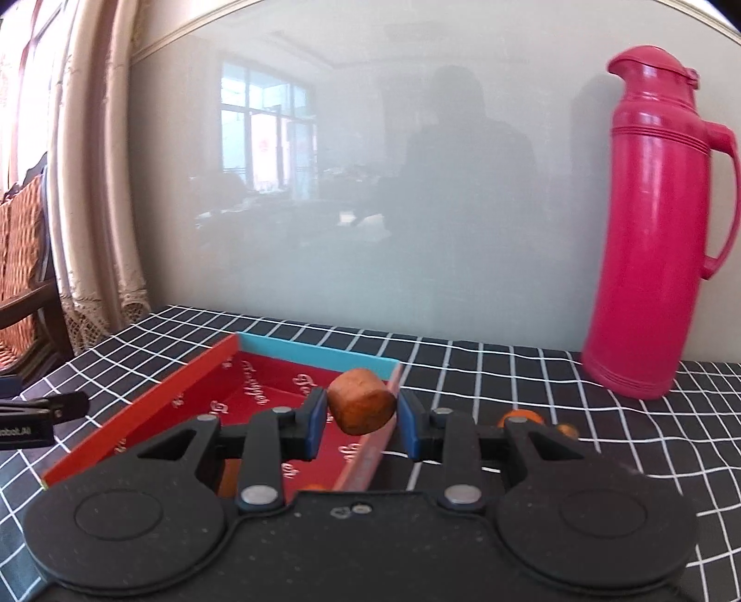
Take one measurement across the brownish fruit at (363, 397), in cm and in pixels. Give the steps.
Physical size ≈ 2.3 cm
Edges: (335, 421), (383, 382)
Size in the image = √((383 - 335)² + (421 - 382)²) = 62 px
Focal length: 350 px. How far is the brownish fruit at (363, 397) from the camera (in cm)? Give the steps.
Distance from the camera = focal length · physical size / size in the image = 350 · 2.3 / 62 = 13.0 cm
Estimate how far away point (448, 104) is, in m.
0.365
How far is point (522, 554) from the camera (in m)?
0.039
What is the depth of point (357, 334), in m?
0.456
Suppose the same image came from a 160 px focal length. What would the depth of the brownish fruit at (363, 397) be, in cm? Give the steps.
Distance from the camera = focal length · physical size / size in the image = 160 · 2.3 / 62 = 5.9 cm
